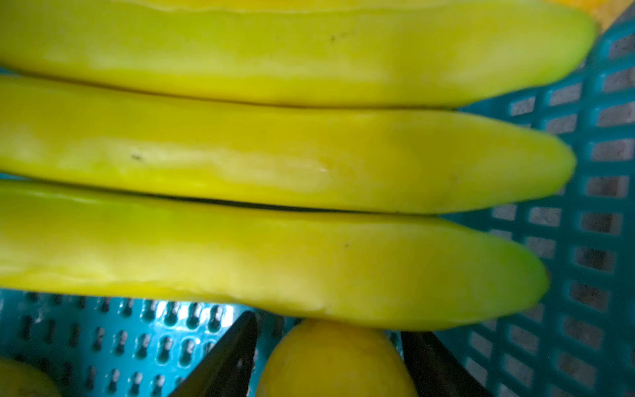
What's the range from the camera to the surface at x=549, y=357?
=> 7.4cm
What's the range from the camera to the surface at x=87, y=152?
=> 5.7cm
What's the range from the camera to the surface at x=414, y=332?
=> 8.0cm
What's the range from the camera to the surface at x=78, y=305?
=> 9.2cm
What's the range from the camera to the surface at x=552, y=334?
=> 7.4cm
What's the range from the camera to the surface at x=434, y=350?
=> 7.0cm
